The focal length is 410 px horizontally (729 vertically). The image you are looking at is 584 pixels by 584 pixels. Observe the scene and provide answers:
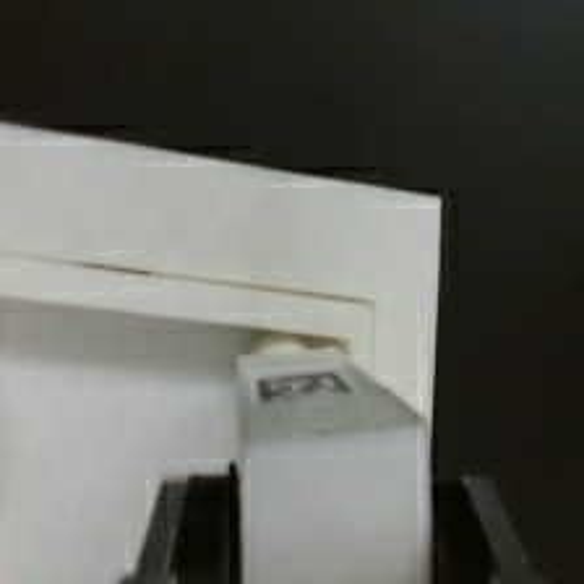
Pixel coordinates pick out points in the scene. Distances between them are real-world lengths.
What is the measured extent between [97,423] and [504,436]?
15.4cm

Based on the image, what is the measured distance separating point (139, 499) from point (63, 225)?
61 millimetres

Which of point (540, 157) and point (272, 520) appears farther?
point (540, 157)

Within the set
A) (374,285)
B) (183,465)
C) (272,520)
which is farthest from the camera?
(183,465)

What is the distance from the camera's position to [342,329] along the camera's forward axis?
12.6 centimetres

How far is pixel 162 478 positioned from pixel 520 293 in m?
0.14

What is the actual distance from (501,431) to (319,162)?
95 mm

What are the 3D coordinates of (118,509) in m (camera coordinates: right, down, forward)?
(-0.062, 0.044, 0.145)

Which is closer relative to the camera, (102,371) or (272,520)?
(272,520)

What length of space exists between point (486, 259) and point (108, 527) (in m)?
0.15

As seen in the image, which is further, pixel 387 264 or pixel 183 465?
pixel 183 465

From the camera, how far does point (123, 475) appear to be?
0.14 metres

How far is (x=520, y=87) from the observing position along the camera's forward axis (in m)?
0.16

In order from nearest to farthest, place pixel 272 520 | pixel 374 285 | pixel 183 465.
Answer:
pixel 272 520
pixel 374 285
pixel 183 465

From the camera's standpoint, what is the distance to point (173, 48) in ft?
0.48

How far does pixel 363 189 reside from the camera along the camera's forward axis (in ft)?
0.41

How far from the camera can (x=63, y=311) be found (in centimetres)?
14.0

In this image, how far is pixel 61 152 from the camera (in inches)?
4.52

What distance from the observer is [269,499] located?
0.07m

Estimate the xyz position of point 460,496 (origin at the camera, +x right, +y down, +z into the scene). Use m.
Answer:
(0.031, 0.022, 0.078)

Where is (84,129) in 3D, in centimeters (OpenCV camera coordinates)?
(-7.3, -3.1, 14.3)

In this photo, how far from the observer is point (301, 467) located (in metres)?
0.07
